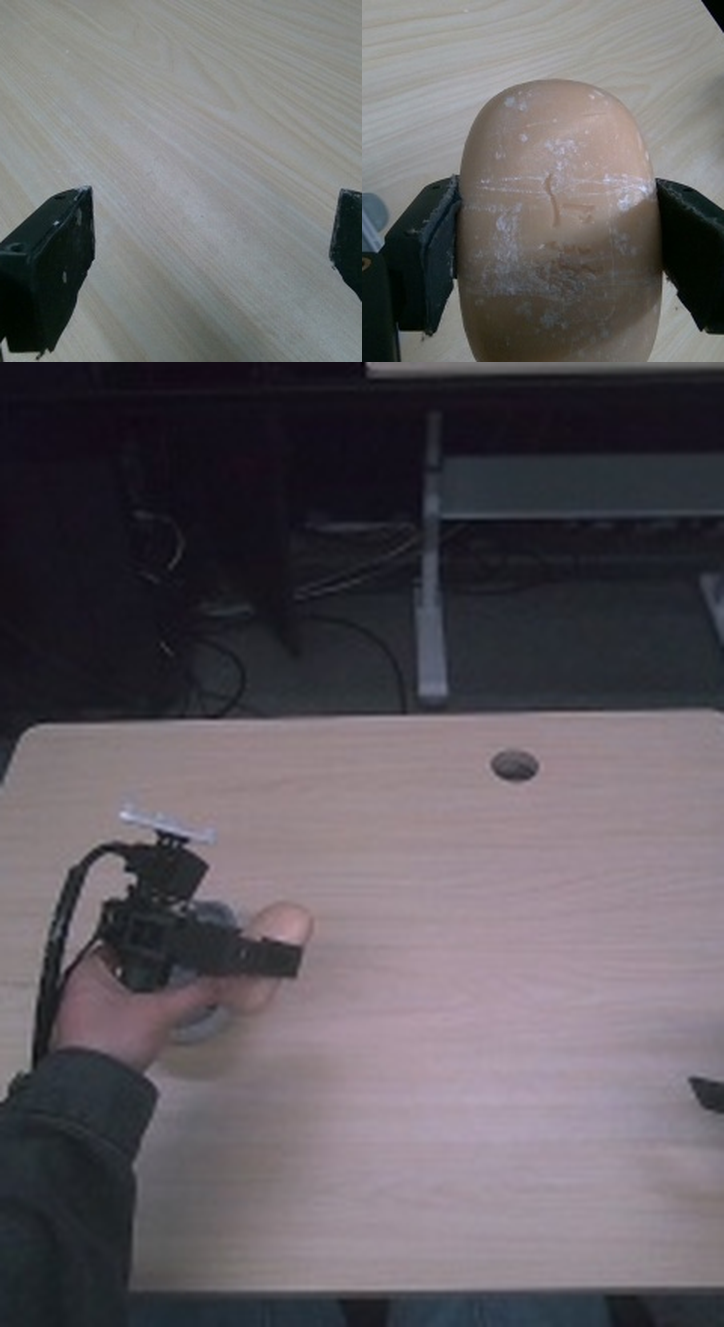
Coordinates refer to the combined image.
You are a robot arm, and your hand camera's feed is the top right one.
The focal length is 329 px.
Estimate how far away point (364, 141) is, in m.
0.202
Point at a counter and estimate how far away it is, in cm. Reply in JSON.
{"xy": [395, 68], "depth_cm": 22.6}
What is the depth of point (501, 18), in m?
0.283
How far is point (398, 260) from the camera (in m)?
0.066
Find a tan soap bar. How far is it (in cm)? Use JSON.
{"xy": [558, 219], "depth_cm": 7.3}
